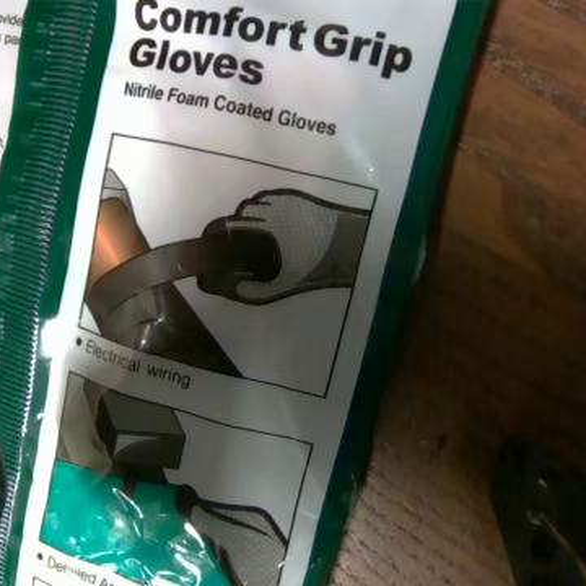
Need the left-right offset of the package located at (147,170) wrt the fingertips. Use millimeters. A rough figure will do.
18 left
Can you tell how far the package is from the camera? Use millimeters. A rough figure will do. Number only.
99
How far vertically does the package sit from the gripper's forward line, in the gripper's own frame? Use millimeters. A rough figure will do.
50 up
